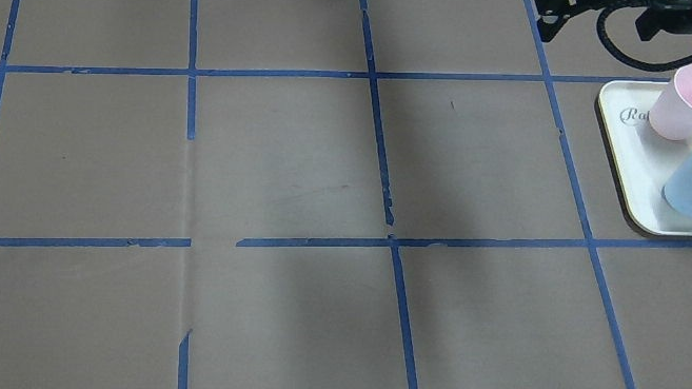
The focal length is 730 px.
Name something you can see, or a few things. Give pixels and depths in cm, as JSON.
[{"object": "cream plastic tray", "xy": [638, 160], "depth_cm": 93.6}]
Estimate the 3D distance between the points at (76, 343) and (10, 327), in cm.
7.5
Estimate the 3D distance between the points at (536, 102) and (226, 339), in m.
0.516
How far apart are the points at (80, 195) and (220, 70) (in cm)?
24.8
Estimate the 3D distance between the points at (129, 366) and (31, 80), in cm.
39.2
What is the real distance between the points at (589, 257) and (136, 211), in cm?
53.7
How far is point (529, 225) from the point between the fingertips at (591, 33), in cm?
31.3
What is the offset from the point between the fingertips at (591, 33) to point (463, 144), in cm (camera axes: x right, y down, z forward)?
-2.5, 10.2, 29.5
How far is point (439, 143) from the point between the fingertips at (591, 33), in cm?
31.9
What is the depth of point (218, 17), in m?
1.017
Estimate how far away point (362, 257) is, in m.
0.855
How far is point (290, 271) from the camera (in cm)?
83.9
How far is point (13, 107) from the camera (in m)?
0.936
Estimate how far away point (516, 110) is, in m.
0.968
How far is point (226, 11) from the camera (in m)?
1.027
